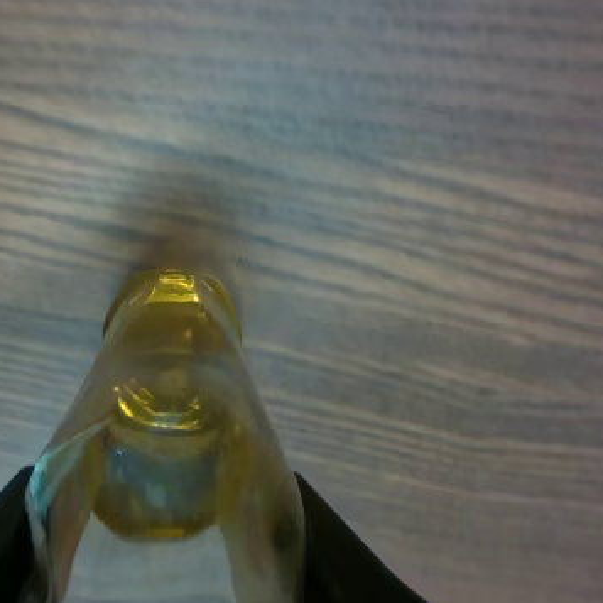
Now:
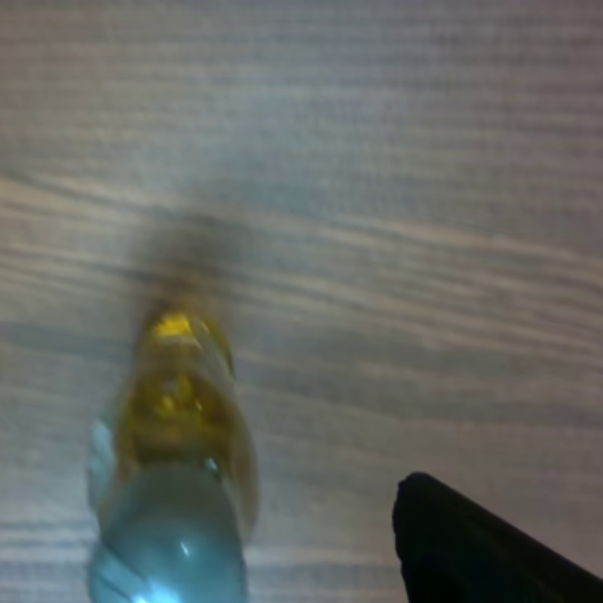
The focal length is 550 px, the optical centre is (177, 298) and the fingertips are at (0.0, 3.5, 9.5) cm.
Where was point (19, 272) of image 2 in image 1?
out of view
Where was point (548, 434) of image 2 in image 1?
out of view
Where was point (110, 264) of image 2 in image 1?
[91, 217]
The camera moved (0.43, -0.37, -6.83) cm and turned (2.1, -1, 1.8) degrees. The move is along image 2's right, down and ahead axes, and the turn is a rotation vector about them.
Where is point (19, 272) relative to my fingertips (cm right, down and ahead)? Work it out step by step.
Match in image 1: out of view, so can't triangulate
Depth: about 26.2 cm
Right of the camera = (x - centre x) * depth / focal length = (19 - 177) * 26.2 / 550 = -7.5 cm
Down from the camera = (y - centre y) * depth / focal length = (272 - 298) * 26.2 / 550 = -1.2 cm
Offset = (right, down, depth) - fingertips = (-7.5, -1.2, 26.2) - (0.0, 3.5, 9.5) = (-7.5, -4.7, 16.7) cm
Would the fingertips close on that exact spot? no
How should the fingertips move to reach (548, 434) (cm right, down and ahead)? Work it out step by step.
Match in image 1: out of view, so can't triangulate
Depth: about 26.1 cm
Right of the camera: about 17.8 cm
Down from the camera: about 6.6 cm
Offset = (right, down, depth) - fingertips = (17.8, 6.6, 26.1) - (0.0, 3.5, 9.5) = (17.8, 3.1, 16.6) cm
Would the fingertips close on that exact spot? no
